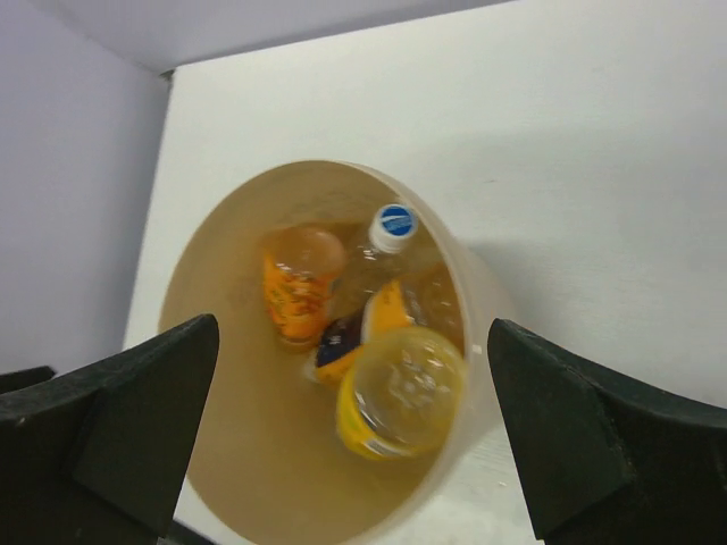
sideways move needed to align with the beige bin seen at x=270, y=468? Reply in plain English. About 0.063 metres to the left, I think.
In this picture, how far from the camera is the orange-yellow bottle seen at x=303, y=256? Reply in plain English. The orange-yellow bottle seen at x=303, y=256 sits about 0.337 metres away.
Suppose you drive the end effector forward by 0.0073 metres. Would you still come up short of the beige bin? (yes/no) yes
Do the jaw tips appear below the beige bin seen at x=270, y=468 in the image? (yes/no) No.
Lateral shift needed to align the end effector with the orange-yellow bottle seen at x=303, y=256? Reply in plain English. Maybe 0.040 metres to the left.
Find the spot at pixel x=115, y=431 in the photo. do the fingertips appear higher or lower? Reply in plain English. The fingertips are higher in the photo.
